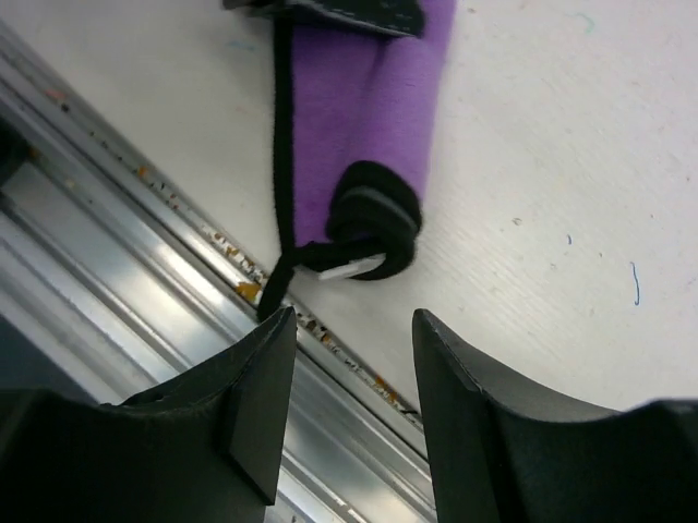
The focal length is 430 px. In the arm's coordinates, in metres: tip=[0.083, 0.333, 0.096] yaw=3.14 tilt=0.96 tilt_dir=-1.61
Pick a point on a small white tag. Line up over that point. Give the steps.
Small white tag: at (364, 266)
Where the gripper would land: (348, 314)
Gap right in the picture ≈ 0.006 m
Gap up in the picture ≈ 0.023 m
Picture right, in the arm's axes = (cos(yaw), sin(yaw)) = (cos(3.14), sin(3.14)) = (-1.000, 0.002)
Picture up, in the arm's axes = (-sin(yaw), cos(yaw)) = (-0.002, -1.000)
Move = gap right × picture right + gap up × picture up = 0.006 × (-1.000, 0.002) + 0.023 × (-0.002, -1.000) = (-0.006, -0.023) m
New position = tip + move = (0.083, 0.333) + (-0.006, -0.023) = (0.077, 0.310) m
Distance to move = √((-0.006)² + (-0.023)²) = 0.024 m
Lined up to begin with (within 0.02 m)? 0.024 ≥ 0.02, so no
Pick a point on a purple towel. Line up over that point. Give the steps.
Purple towel: at (357, 93)
Where the gripper would land: (348, 314)
Gap right in the picture ≈ 0.004 m
Gap up in the picture ≈ 0.114 m
Picture right, in the arm's axes = (cos(yaw), sin(yaw)) = (cos(3.14), sin(3.14)) = (-1.000, 0.002)
Picture up, in the arm's axes = (-sin(yaw), cos(yaw)) = (-0.002, -1.000)
Move = gap right × picture right + gap up × picture up = 0.004 × (-1.000, 0.002) + 0.114 × (-0.002, -1.000) = (-0.004, -0.114) m
New position = tip + move = (0.083, 0.333) + (-0.004, -0.114) = (0.079, 0.219) m
Distance to move = √((-0.004)² + (-0.114)²) = 0.114 m
Lined up to begin with (within 0.02 m)? 0.114 ≥ 0.02, so no
